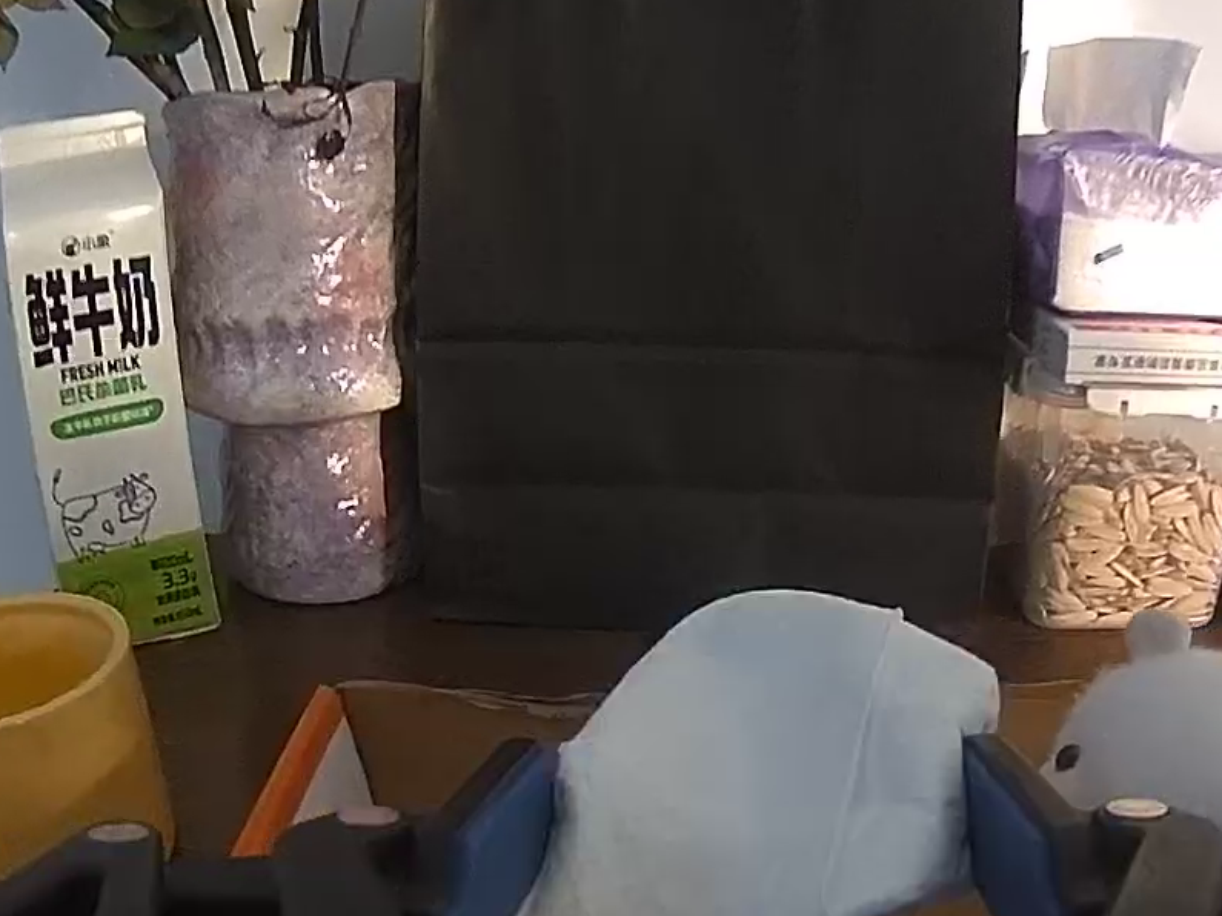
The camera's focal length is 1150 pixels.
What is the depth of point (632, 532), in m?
0.501
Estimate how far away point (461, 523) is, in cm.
49.9
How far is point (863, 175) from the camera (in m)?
0.456
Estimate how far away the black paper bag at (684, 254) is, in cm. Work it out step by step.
Physical span ≈ 25.0 cm
Edge pixels: (415, 245), (1013, 265)
Span in the image = √((1013 - 415)² + (265 - 245)²) = 598 px
Depth = focal length · physical span / span in the image = 1150 · 25.0 / 598 = 48.1 cm
